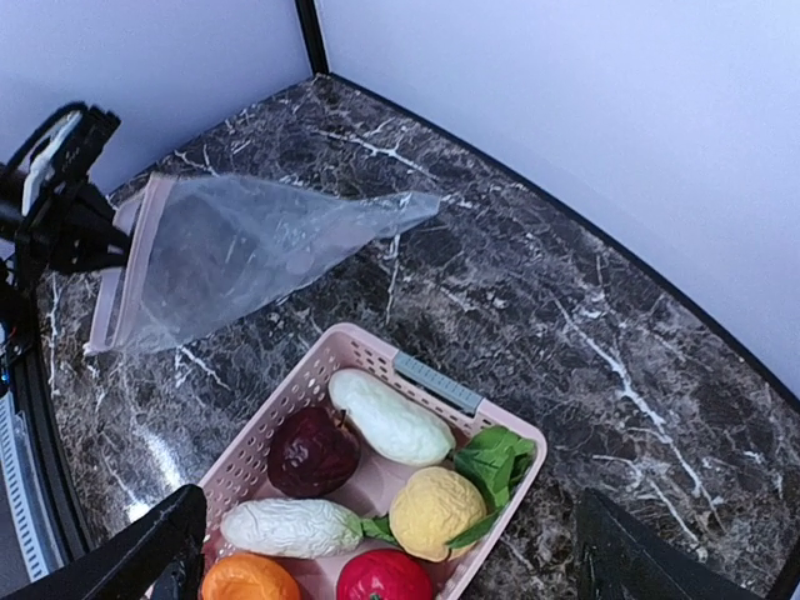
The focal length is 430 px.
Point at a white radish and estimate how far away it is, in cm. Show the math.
Position in the image: (404, 431)
Opposite edges: (371, 446), (402, 396)
Apparent span = √((402 - 371)² + (446 - 396)²) = 59 px
Actual span ≈ 5.1 cm
Depth = focal length × actual span / apparent span = 430 × 5.1 / 59 = 37.2 cm
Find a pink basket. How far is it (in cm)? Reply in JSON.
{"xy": [238, 480], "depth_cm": 33.7}
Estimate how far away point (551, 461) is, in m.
0.361
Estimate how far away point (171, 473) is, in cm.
38.8
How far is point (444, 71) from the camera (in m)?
0.591
